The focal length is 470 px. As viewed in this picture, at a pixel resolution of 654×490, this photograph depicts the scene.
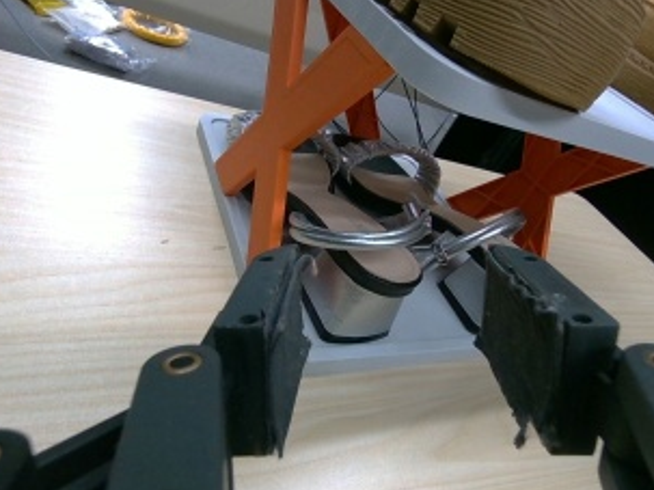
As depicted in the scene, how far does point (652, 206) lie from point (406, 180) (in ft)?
3.568

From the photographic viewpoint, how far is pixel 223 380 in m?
0.070

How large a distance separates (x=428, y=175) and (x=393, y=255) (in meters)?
0.194

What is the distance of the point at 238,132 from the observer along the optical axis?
0.339m

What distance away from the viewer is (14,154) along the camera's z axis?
29.5 cm

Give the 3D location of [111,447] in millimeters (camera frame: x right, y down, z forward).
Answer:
(-30, 28, 66)

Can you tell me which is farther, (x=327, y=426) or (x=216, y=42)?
(x=216, y=42)

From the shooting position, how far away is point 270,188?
259mm

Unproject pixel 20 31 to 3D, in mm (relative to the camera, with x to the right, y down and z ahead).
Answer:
(-1060, -742, 1687)

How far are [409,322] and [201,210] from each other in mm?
159

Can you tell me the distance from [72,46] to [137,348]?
6.092 feet

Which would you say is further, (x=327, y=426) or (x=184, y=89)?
(x=184, y=89)

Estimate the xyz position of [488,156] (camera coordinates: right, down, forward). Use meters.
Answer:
(0.514, -0.281, 1.458)

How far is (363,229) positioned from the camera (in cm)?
27.4

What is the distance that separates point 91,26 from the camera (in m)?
1.856

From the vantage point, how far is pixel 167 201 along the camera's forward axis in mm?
317

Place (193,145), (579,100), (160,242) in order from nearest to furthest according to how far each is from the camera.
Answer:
(579,100), (160,242), (193,145)

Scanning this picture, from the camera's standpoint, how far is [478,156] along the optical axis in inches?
58.99

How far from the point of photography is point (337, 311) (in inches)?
10.25

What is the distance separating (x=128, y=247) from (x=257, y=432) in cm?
22.3

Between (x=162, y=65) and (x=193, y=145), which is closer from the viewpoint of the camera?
(x=193, y=145)

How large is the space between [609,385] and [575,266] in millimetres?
498

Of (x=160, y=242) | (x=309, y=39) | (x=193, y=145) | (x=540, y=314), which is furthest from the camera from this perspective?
(x=309, y=39)
